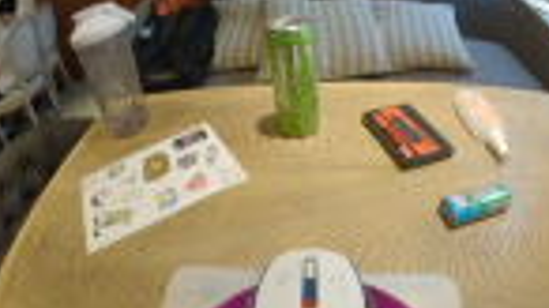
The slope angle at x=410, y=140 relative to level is 1 degree.
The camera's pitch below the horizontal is 39 degrees.
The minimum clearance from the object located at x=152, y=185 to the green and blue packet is 22 cm.
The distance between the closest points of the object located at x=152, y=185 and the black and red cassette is 17 cm.
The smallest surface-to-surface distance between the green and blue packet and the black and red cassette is 7 cm.
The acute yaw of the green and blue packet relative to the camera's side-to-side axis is 7 degrees.
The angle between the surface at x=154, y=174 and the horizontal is 0 degrees.
